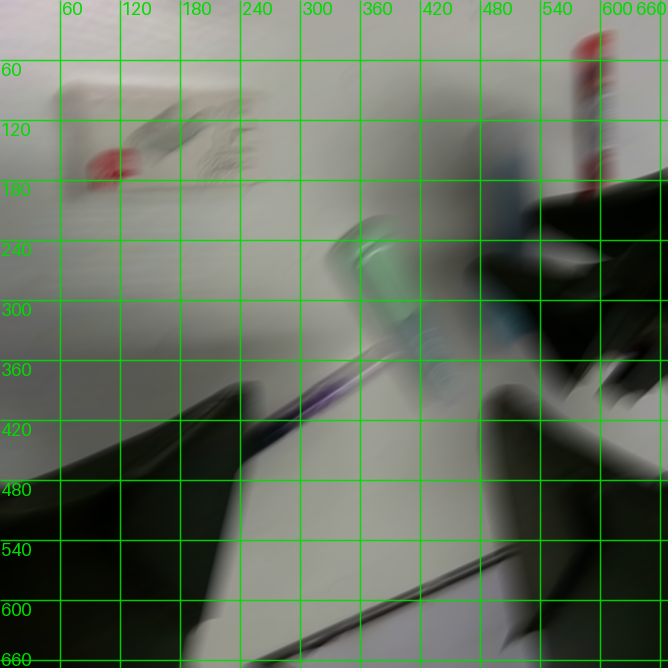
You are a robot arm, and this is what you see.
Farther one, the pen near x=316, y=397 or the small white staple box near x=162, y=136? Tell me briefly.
It would be the pen.

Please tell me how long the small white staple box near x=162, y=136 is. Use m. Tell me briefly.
around 0.053 metres

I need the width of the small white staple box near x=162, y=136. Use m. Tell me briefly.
0.029 metres or so.

